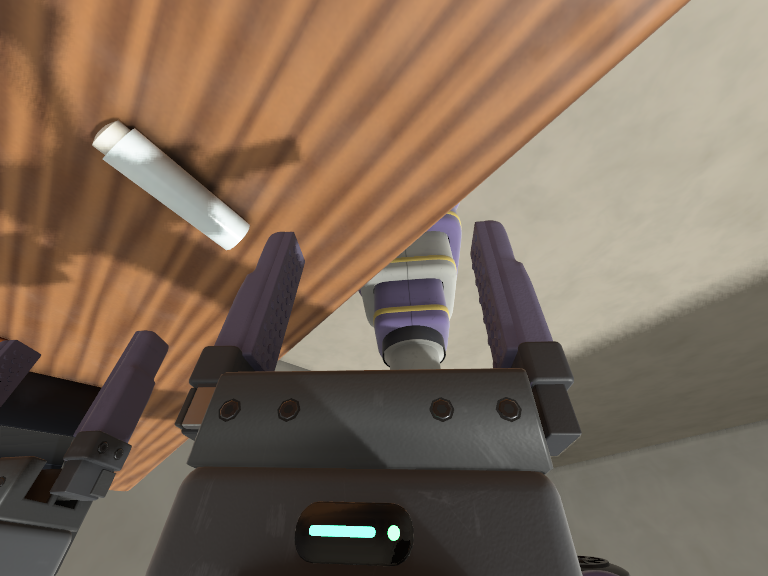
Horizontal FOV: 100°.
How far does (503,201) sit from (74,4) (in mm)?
1257

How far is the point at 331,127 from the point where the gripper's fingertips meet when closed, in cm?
12.6

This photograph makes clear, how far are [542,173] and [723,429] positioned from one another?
4.082 m

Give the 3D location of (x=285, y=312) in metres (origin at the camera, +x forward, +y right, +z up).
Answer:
(0.114, -0.035, -0.009)

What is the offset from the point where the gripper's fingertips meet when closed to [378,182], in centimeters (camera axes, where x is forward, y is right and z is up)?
(11.3, -0.4, 6.1)

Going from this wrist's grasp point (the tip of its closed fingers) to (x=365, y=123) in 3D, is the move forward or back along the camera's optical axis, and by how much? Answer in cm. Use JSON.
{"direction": "forward", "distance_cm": 8.2}

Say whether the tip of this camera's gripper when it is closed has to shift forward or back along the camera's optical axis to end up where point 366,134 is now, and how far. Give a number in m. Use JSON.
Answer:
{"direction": "forward", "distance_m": 0.087}

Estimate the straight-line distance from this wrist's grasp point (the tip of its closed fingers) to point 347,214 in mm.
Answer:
143

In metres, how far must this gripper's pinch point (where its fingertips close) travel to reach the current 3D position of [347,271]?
0.185

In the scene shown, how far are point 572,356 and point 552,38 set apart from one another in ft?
7.712

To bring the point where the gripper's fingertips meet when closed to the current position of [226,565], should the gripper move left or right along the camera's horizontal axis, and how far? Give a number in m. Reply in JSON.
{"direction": "left", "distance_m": 0.025}

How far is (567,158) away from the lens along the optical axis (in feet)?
3.670

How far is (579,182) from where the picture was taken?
3.899ft

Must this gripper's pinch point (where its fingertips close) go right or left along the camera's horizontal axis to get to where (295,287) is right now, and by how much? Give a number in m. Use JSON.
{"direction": "left", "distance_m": 0.035}

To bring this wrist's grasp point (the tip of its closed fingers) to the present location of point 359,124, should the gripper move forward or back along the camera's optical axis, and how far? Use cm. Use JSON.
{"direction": "forward", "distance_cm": 8.2}

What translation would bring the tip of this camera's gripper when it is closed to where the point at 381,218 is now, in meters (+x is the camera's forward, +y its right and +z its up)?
(0.137, -0.002, 0.039)

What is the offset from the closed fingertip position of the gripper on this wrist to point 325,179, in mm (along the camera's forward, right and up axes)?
(110, -44, 63)

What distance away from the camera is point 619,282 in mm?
1602

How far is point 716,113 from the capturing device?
3.345ft

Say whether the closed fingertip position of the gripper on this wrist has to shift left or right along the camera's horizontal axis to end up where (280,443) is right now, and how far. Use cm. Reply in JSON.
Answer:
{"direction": "left", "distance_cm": 2.0}
